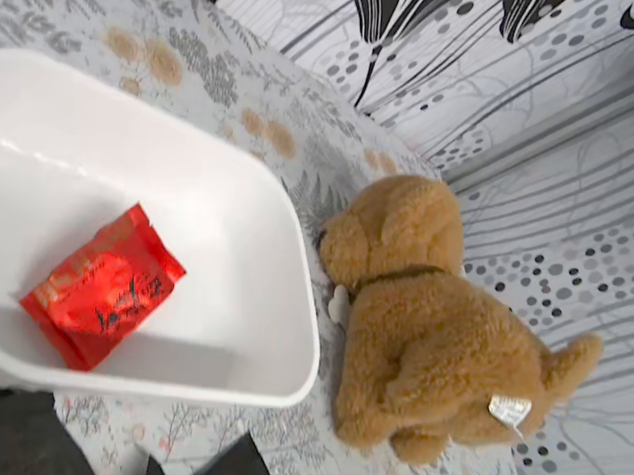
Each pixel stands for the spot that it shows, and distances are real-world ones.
The spot at (438, 136) lies at a distance from the spot at (246, 176) of about 51.3 cm.
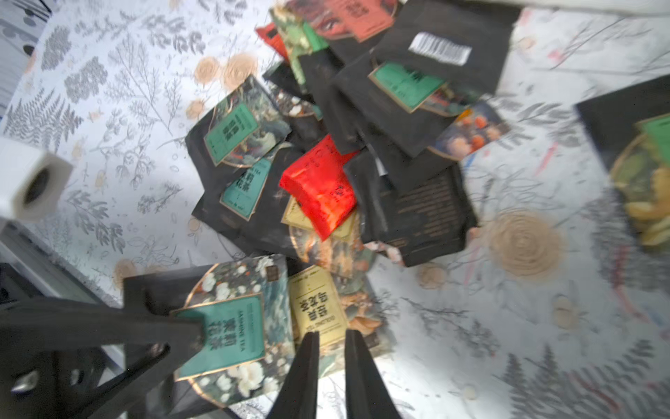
The spot at (192, 132) lies at a distance from the spot at (191, 145) of about 1.4 cm.
